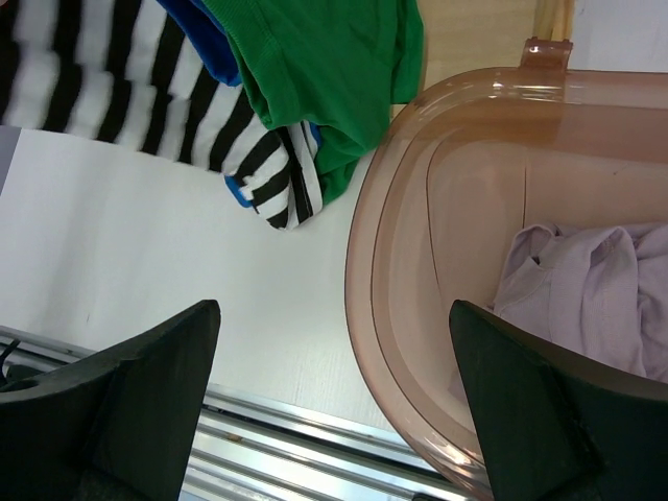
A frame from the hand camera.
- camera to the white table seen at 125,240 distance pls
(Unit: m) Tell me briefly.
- Depth: 0.594 m.
